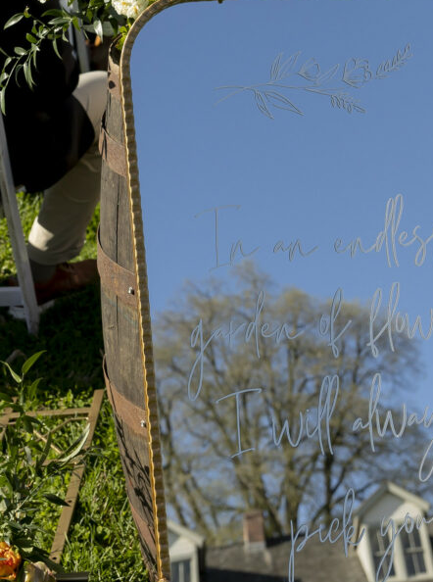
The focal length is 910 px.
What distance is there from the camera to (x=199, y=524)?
5.80 ft

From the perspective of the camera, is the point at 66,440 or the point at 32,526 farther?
the point at 66,440

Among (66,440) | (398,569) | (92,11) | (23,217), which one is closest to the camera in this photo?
(398,569)

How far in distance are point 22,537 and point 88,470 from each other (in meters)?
0.62

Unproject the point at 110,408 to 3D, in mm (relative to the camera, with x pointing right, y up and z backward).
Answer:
(-339, -375, -2933)

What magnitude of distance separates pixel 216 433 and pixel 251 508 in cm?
16

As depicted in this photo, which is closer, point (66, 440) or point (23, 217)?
point (66, 440)

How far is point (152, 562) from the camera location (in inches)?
85.0

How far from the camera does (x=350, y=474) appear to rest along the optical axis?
1800mm

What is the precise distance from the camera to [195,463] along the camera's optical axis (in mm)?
1797

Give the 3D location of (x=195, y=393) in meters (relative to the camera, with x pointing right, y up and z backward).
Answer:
(-0.04, -0.20, -1.82)

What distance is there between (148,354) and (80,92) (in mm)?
1742

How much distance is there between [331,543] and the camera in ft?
5.81

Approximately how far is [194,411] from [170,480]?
0.14 metres

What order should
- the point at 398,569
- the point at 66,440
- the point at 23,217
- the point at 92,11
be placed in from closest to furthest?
the point at 398,569 → the point at 92,11 → the point at 66,440 → the point at 23,217

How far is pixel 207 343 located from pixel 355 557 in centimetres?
52

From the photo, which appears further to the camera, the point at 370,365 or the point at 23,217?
the point at 23,217

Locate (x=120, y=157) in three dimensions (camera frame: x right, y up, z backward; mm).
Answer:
(-210, 292, -2027)

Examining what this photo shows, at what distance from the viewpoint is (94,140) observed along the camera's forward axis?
3269 mm

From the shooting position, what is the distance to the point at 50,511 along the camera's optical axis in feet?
8.39

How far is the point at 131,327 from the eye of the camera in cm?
207

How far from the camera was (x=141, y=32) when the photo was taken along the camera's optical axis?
185cm

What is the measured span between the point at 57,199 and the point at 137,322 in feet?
4.92
